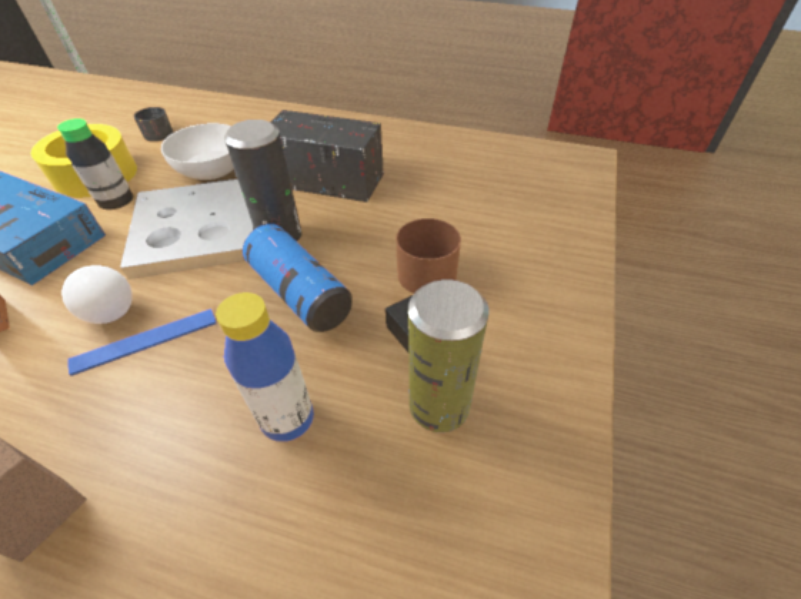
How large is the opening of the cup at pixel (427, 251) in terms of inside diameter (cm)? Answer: 6
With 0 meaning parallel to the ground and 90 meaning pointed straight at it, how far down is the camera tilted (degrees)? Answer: 47
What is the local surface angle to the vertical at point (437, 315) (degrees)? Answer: 90
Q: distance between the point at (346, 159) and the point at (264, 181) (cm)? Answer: 13
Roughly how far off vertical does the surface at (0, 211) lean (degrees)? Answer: 90
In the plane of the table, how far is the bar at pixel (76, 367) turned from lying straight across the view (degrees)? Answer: 28
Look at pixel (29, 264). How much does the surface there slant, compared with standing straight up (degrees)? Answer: 0
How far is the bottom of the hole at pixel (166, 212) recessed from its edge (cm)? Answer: 1
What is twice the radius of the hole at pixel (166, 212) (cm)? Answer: 2
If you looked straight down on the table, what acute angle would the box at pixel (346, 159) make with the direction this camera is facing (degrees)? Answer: 72
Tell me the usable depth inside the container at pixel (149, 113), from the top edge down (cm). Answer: 3
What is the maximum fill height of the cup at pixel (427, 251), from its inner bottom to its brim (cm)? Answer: 5
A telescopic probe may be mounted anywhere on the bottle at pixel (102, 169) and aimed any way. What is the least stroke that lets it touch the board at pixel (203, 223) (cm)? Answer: 2
